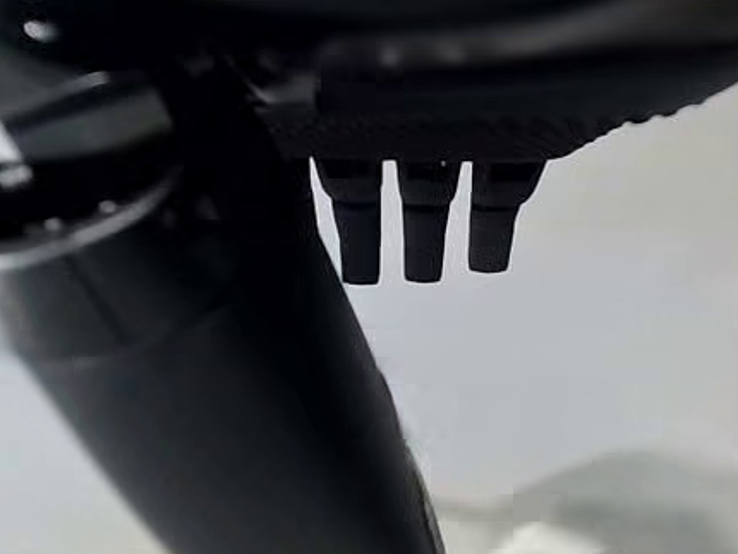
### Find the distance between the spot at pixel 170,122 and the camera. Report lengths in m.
0.056 m

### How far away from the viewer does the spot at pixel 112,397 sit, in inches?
2.6 in

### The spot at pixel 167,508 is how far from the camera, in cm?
7.8 cm

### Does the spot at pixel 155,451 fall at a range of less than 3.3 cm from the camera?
Nope

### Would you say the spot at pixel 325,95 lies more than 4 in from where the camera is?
Nope

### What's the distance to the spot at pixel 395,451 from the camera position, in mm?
90 mm

